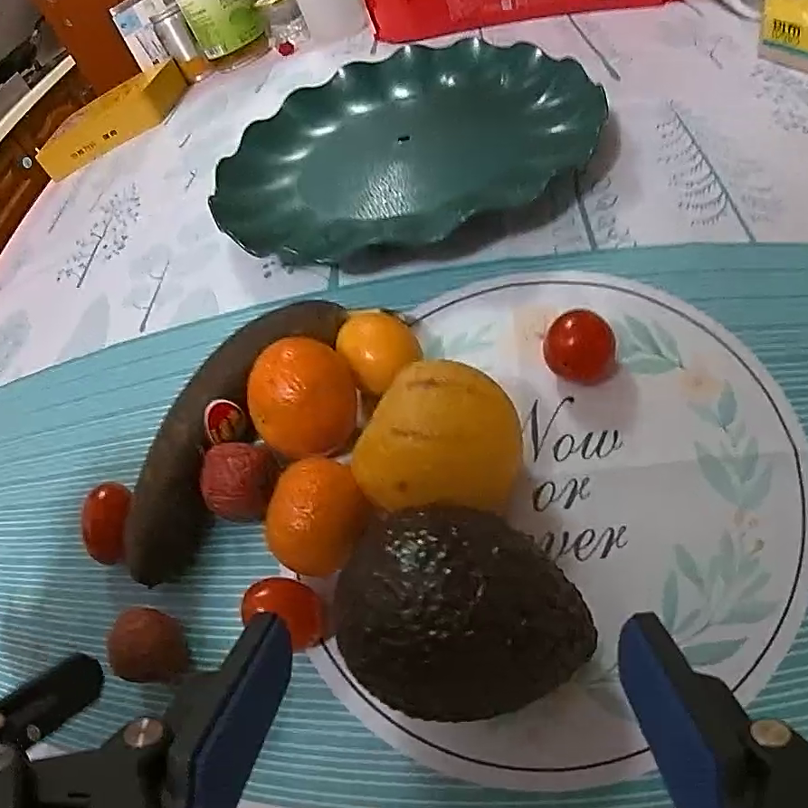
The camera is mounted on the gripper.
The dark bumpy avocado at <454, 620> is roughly 2.3 inches across.
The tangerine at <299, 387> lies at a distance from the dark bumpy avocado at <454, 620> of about 4.1 inches.
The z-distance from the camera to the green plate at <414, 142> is 11.6 inches.
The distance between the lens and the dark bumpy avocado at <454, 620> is 5.1 inches.
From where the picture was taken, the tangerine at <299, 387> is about 7.4 inches away.
